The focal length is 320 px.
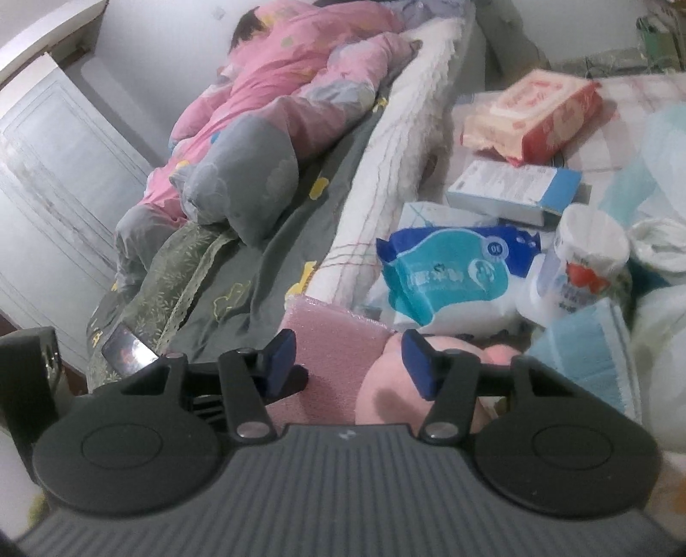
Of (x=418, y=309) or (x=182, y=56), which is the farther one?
(x=182, y=56)

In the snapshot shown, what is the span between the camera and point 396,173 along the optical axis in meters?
0.335

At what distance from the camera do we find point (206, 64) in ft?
7.118

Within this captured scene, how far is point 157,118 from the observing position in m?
2.893

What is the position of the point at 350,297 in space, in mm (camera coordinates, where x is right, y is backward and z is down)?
(0, -258, 28)

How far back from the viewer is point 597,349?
9.8cm

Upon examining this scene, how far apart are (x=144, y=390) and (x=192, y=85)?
3.271 m

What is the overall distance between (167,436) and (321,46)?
1307mm

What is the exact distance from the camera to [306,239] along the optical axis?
1.320 feet

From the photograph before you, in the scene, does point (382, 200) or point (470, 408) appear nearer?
point (470, 408)

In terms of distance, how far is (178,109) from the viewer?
2.741 meters

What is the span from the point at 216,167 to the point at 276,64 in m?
0.914

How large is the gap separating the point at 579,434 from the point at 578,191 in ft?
0.967

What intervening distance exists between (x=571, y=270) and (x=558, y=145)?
0.224 metres

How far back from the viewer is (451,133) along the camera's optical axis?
0.422 meters

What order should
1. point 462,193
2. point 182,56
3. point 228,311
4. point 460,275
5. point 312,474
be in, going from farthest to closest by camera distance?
point 182,56 > point 228,311 > point 462,193 > point 460,275 > point 312,474

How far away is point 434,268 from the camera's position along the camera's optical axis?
0.693 feet

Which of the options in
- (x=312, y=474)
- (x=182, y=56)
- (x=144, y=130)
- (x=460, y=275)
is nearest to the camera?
(x=312, y=474)

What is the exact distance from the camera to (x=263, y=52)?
3.587 feet

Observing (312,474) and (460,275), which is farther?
(460,275)

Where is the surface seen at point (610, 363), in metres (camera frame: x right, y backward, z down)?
(0.103, -0.090, 0.040)

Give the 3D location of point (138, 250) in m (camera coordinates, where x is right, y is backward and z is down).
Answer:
(-0.574, -0.724, -0.034)

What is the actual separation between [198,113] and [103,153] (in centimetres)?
164.3
